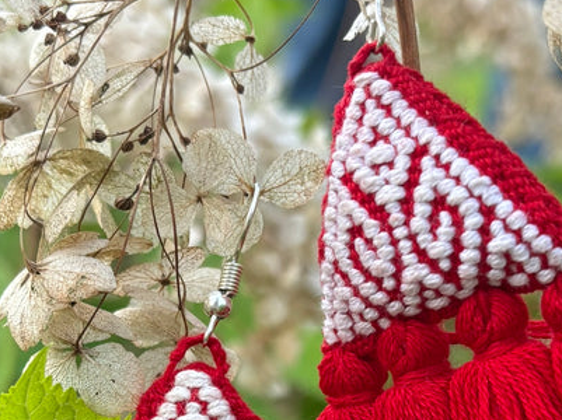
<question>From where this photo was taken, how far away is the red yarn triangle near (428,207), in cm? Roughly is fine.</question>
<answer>The depth is 22 cm.</answer>
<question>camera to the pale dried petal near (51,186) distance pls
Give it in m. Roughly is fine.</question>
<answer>Close to 0.23 m.</answer>
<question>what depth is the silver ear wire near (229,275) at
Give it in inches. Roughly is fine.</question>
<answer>That's 9 in.</answer>
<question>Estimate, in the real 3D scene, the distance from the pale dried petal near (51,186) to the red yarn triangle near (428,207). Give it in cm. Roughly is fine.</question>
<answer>About 5 cm apart.</answer>
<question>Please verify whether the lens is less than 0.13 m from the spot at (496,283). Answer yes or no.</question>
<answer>No.</answer>
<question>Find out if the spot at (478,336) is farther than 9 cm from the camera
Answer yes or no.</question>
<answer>Yes.</answer>
